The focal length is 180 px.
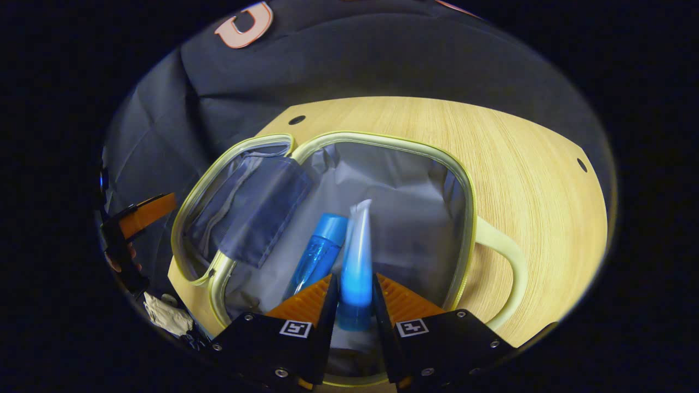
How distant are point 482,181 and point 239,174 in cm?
41.9

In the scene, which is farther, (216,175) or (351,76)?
(351,76)

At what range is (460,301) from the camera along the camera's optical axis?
129 mm

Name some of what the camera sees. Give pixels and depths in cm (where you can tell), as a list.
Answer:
- pale handle (508,256)
- bare table (536,180)
- blue bottle (319,254): 16.5 cm
- suitcase (382,142): 19.6 cm

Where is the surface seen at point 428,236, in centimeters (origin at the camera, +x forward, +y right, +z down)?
(17.4, 8.6, 4.9)

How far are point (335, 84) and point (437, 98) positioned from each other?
28.0 cm

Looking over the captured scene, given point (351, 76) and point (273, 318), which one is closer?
point (273, 318)

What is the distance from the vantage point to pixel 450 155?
0.496ft

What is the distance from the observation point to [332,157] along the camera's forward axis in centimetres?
24.5

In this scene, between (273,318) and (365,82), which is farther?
(365,82)

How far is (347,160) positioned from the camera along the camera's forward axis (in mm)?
243

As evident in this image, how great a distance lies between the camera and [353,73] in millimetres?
351

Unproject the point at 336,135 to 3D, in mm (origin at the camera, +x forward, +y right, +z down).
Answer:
(221, -18, -91)

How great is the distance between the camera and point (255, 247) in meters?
0.170

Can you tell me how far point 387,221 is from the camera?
7.83 inches

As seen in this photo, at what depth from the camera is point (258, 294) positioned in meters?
0.167

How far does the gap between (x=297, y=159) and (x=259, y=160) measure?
13.2cm

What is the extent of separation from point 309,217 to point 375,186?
9.7 cm
